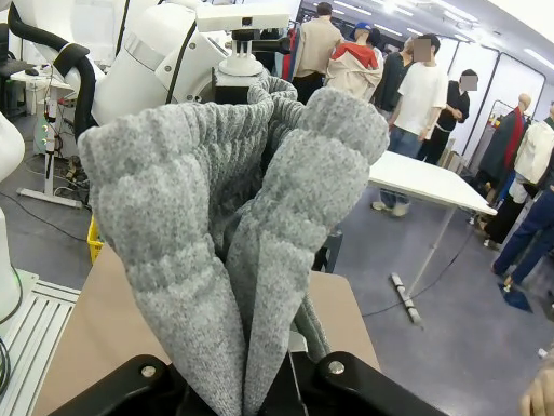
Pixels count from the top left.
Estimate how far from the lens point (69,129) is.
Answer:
92.1 inches
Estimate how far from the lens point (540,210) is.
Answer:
110.2 inches
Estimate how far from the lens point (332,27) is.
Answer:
147.0 inches
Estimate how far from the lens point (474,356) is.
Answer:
82.9 inches
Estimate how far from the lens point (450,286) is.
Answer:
109.0 inches
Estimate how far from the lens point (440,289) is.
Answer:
106.2 inches
